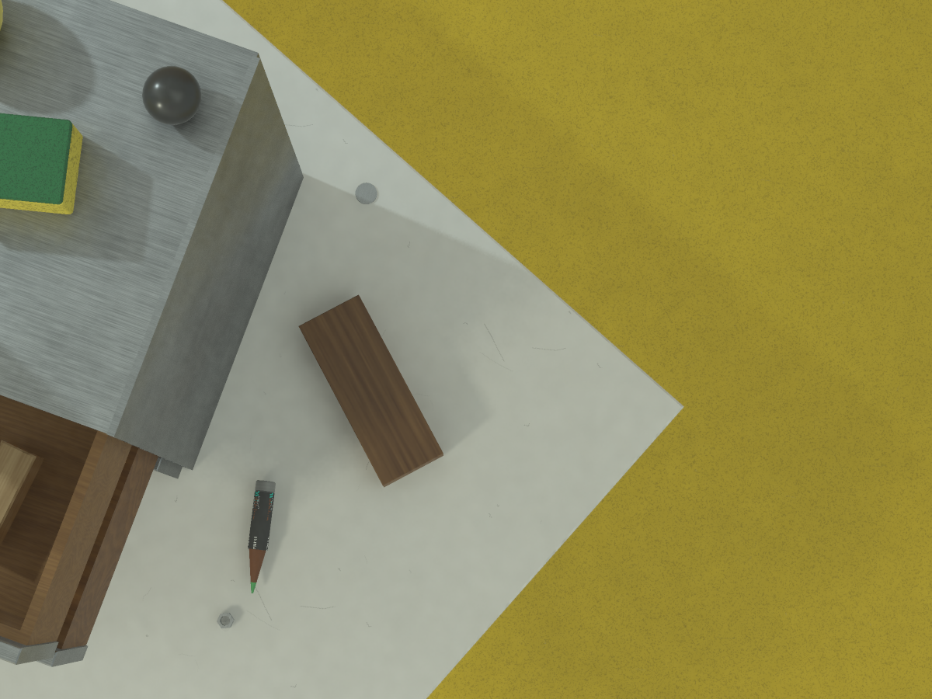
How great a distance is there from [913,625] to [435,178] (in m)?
0.90

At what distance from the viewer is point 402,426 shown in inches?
61.62

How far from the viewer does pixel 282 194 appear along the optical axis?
1.54 m

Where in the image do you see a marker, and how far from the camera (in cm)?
[260, 526], 156.8 cm

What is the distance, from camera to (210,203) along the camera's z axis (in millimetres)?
1264

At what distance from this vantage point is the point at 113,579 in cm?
157.8

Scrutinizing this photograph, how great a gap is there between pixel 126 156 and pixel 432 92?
4.385 feet

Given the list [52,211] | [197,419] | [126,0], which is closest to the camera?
[52,211]

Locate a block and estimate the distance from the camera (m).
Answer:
(371, 391), 1.569 m

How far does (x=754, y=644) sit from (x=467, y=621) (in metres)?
0.97

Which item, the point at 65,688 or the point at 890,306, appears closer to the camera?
the point at 65,688

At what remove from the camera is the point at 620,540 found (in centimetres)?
247.1

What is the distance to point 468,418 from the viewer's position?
1.60 m

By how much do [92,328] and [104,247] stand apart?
5.6 cm

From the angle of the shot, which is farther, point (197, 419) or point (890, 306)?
point (890, 306)

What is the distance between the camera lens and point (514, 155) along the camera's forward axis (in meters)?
2.54

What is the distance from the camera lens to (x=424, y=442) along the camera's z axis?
156.4 centimetres

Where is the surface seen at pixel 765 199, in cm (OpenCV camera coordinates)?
(41.9, -20.9, 253.3)

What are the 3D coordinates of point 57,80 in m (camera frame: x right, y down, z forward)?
(-0.283, -0.186, 1.252)
